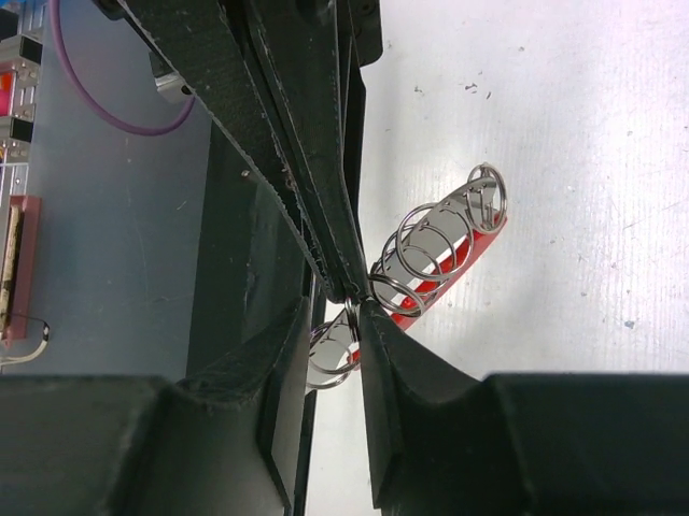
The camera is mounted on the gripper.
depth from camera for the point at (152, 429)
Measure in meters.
Close to 0.03 meters.
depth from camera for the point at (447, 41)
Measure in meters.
Close to 0.33 meters.
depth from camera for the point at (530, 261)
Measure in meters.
Close to 0.29 meters.
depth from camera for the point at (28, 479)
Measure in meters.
Close to 0.03 meters.
